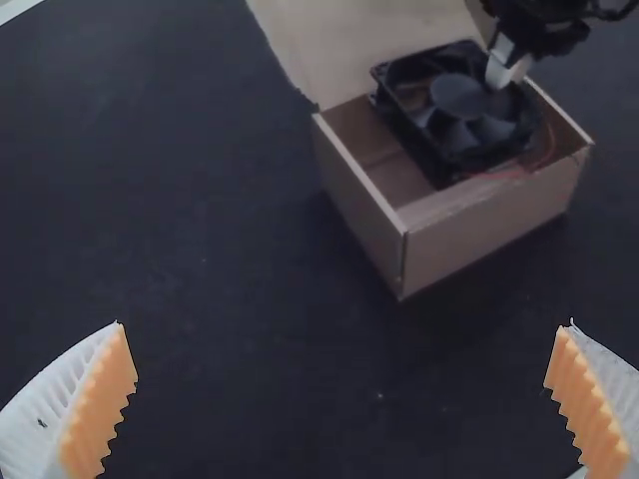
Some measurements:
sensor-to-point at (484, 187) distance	45.8 centimetres
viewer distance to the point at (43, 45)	65.0 centimetres
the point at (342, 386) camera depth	37.7 centimetres
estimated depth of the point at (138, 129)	52.4 centimetres
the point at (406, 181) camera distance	46.6 centimetres
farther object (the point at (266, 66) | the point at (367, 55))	The point at (266, 66)
